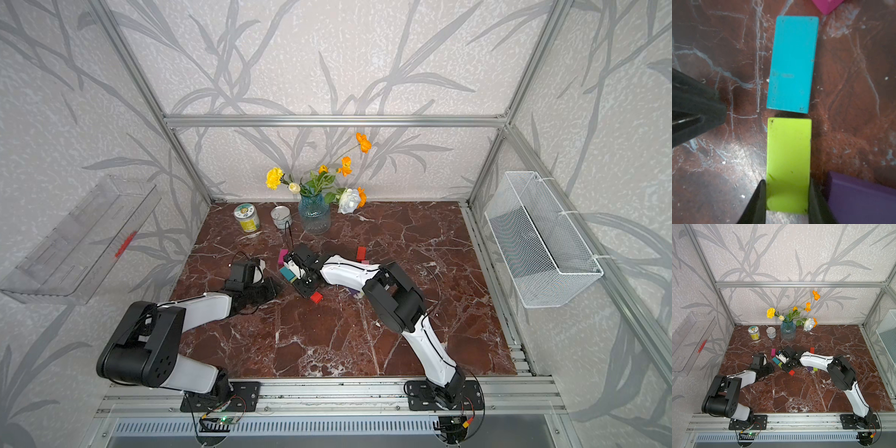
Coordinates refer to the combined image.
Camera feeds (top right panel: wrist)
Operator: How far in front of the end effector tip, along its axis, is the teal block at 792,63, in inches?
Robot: The teal block at 792,63 is 1.1 in ahead.
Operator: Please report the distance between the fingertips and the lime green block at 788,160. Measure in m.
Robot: 0.023 m in a straight line.
